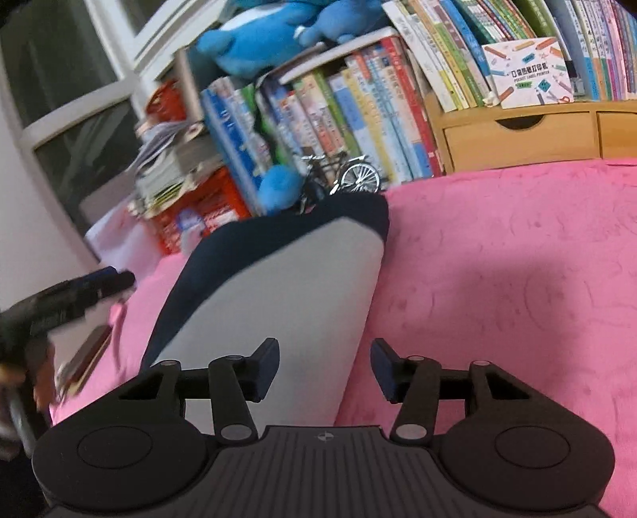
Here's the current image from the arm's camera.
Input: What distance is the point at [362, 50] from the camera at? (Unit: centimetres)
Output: 34.0 centimetres
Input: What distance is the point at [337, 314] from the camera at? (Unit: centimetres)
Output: 20.5 centimetres
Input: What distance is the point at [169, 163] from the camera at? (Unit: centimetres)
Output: 46.7 centimetres
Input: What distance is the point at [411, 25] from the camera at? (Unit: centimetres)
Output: 30.9 centimetres
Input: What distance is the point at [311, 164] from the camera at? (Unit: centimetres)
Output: 48.2 centimetres
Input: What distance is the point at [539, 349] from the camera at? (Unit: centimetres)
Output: 15.7 centimetres
